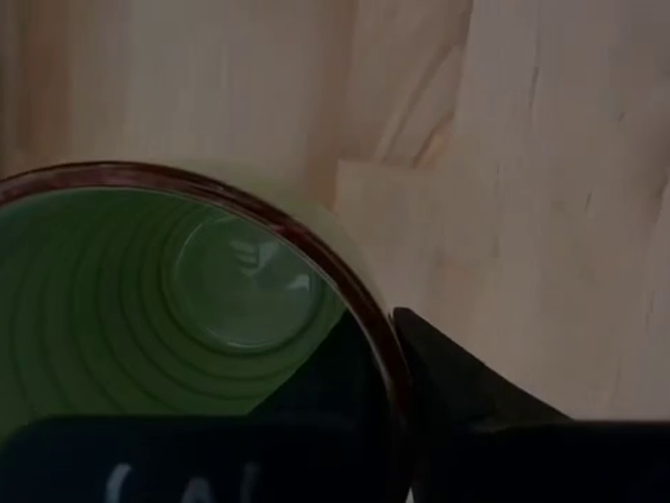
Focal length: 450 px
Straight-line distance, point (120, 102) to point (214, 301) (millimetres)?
108 mm
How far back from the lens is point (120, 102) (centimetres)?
19.4 cm
